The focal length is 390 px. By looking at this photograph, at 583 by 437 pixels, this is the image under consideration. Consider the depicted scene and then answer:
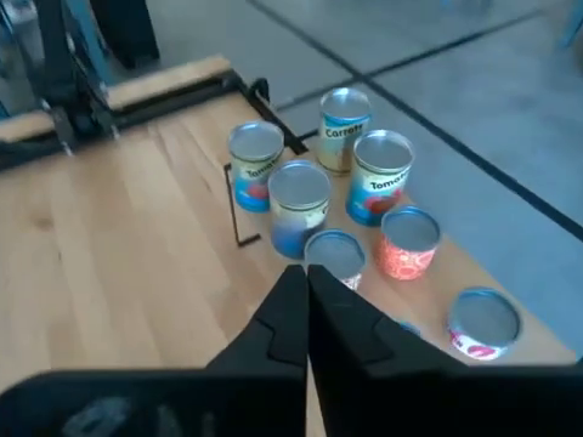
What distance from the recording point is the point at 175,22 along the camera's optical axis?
311.2 cm

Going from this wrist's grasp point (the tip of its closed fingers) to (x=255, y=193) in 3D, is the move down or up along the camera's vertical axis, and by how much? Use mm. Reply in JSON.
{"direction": "up", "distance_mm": 49}

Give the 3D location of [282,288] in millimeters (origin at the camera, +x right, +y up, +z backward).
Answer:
(-2, -15, -87)

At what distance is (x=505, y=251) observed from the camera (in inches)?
66.22

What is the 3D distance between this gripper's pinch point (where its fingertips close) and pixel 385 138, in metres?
0.391

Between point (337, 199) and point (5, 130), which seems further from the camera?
point (5, 130)

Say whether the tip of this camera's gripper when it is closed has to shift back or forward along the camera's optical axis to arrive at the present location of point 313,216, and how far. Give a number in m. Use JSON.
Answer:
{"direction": "forward", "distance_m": 0.308}

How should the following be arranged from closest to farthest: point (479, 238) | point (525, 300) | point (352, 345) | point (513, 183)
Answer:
point (352, 345)
point (525, 300)
point (479, 238)
point (513, 183)

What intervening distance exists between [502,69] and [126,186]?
8.584 ft

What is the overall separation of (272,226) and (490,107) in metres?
2.273

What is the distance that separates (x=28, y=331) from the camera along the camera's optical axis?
56.3cm

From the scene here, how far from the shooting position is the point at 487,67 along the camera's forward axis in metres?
2.601

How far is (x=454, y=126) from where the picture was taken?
2210 millimetres

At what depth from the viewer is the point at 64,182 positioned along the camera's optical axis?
0.767 metres

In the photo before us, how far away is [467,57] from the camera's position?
105.65 inches

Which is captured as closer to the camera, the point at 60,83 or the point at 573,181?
the point at 60,83

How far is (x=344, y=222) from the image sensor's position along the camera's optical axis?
0.515 metres

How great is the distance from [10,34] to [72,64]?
231.4 cm

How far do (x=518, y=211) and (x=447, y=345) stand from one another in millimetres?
1652

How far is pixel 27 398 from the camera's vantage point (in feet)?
0.109

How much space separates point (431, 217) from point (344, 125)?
15.4 centimetres

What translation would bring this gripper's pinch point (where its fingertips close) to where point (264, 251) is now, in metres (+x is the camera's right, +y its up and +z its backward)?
(-0.050, -0.037, -0.550)

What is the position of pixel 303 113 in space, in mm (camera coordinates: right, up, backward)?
(62, 609, -2308)

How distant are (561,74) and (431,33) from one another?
87.3 centimetres

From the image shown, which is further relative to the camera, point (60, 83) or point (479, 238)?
point (479, 238)

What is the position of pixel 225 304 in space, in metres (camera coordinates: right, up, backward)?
(-0.102, -0.130, -0.598)

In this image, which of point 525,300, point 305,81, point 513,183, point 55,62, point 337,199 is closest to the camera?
point 337,199
